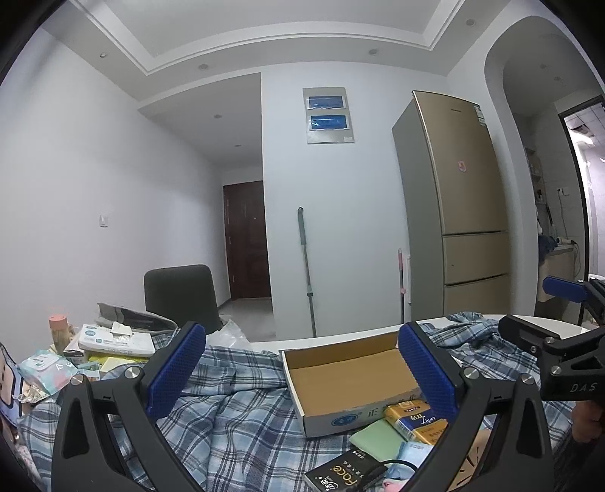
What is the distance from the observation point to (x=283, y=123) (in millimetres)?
1472

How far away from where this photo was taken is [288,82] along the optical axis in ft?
4.762

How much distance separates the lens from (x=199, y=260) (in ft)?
10.060

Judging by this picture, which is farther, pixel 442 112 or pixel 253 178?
pixel 253 178

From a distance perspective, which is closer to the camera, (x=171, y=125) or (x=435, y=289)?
(x=435, y=289)

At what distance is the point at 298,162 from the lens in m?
1.487

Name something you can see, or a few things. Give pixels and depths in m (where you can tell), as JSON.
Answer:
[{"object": "black packet", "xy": [340, 473]}, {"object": "blue plaid shirt", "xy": [235, 413], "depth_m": 0.264}, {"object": "dark door", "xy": [248, 240], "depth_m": 4.132}]

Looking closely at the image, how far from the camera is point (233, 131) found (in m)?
2.572

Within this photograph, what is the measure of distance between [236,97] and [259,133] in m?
0.962

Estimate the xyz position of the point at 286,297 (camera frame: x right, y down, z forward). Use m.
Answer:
(-0.107, 0.276, 1.511)

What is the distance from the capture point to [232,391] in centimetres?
29.7

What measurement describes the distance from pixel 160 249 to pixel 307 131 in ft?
6.067

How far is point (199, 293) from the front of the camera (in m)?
1.032

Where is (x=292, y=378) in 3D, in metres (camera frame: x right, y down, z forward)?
(-0.016, 0.207, 0.354)

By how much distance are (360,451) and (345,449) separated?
31 mm

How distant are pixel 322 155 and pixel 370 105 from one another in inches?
23.43

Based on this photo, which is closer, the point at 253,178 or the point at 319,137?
the point at 319,137

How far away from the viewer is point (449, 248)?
0.989 meters
